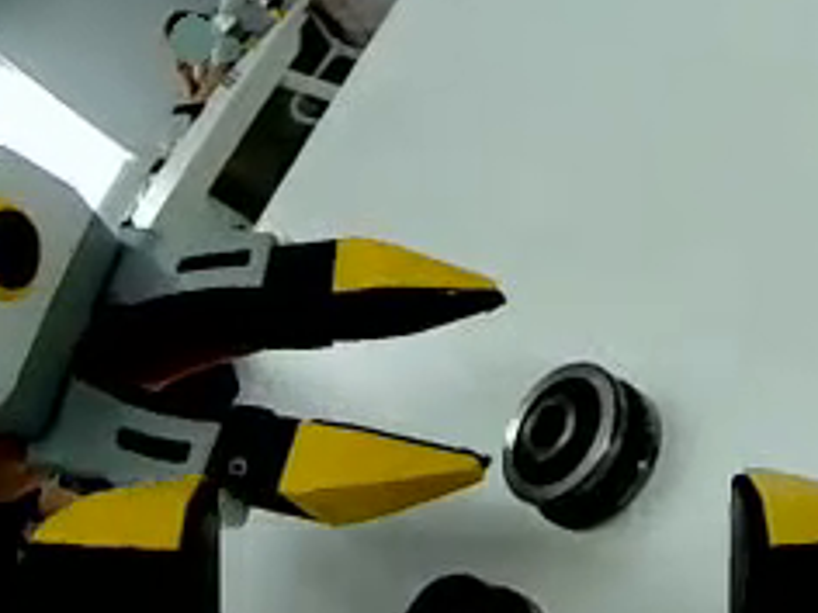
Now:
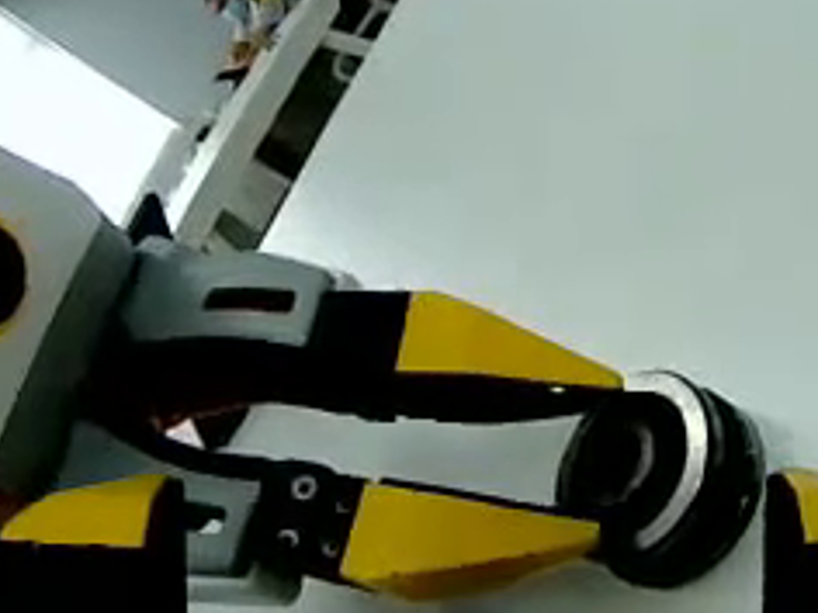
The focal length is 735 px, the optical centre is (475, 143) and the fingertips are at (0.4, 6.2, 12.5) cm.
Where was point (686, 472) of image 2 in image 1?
[597, 438]
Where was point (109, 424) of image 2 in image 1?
[100, 383]
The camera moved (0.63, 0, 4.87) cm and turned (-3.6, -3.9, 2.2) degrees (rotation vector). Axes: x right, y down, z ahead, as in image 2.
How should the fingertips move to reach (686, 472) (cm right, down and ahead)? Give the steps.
Match in image 1: (597, 438)
Lens distortion: too large to triangulate
Depth by eye: about 11.8 cm
Right of the camera: about 3.8 cm
Down from the camera: about 5.9 cm
Offset = (right, down, depth) - fingertips = (3.8, 5.9, 11.8) - (0.4, 6.2, 12.5) = (3.4, -0.3, -0.7) cm
Between the fingers? maybe
